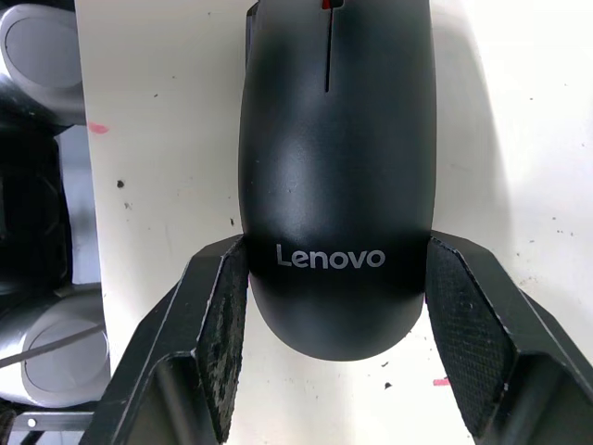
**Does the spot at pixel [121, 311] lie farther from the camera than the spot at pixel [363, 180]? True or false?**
True

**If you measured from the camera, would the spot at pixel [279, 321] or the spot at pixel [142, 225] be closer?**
The spot at pixel [279, 321]

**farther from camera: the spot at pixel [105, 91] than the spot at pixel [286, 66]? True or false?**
True

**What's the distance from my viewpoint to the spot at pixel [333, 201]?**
8.3 cm

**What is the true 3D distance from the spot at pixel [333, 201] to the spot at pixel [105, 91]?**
11.5 cm

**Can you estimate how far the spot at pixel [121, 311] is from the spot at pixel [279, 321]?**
8.3 cm

